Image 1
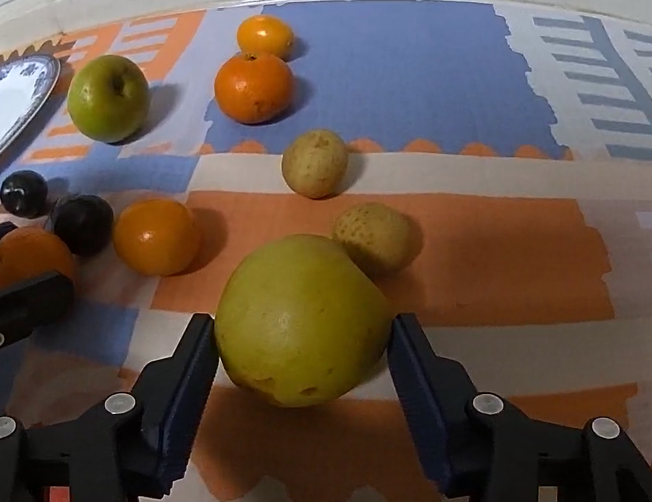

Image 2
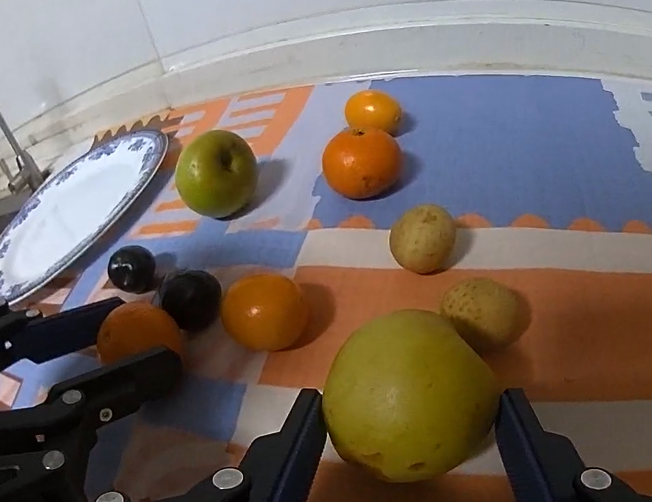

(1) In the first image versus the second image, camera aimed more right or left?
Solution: right
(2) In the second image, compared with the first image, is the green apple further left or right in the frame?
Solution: right
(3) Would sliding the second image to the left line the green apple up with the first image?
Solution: yes
